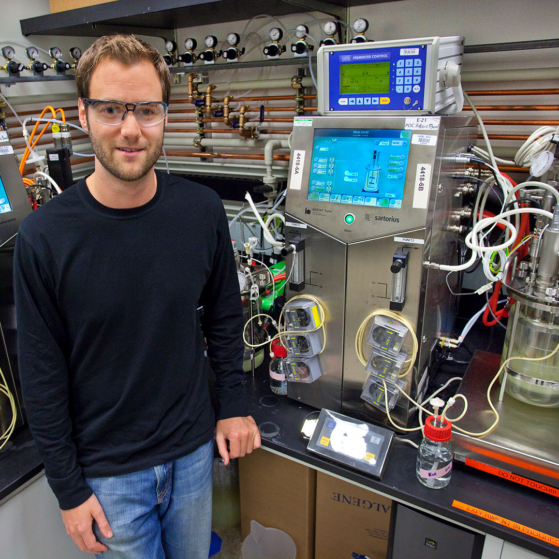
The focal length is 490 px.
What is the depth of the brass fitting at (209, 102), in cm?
229.1
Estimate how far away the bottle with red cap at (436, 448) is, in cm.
123.5
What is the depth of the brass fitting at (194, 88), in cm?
234.8
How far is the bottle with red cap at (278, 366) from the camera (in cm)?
157.9
